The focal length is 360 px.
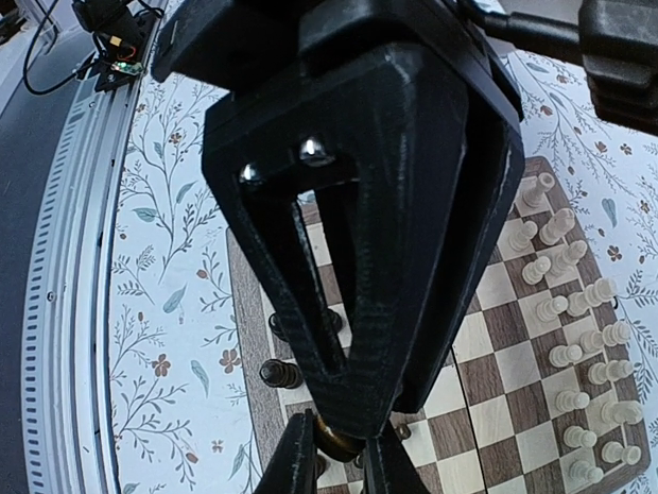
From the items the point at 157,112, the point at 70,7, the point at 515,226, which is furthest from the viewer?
the point at 70,7

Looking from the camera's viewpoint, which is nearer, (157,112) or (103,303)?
(103,303)

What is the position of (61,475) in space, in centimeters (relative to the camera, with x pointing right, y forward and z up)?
(-25.5, 23.0, -21.7)

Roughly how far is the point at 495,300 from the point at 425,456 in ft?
0.388

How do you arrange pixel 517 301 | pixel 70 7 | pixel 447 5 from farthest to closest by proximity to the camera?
1. pixel 70 7
2. pixel 517 301
3. pixel 447 5

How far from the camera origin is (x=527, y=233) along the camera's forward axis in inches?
9.03

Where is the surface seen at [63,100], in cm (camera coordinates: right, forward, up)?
(-41.9, 43.0, 22.7)

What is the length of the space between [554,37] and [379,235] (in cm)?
5.3

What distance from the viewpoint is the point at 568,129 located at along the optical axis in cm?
31.8

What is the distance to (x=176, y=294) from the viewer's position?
291mm

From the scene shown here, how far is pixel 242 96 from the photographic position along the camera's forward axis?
0.251 feet

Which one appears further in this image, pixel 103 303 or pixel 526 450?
pixel 103 303

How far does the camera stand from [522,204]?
0.864 feet

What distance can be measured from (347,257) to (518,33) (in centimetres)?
7.7

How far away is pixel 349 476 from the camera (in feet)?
0.671

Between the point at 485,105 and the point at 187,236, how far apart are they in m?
0.291

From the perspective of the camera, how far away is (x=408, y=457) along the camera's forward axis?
6.9cm

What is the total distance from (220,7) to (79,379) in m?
0.345

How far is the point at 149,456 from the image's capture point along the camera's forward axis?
0.784ft

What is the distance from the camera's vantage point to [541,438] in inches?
7.70

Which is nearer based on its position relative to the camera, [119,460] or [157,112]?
[119,460]

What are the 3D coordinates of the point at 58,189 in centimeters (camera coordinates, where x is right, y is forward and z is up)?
(-33.2, 35.6, 6.9)

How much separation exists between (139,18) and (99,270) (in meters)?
0.447
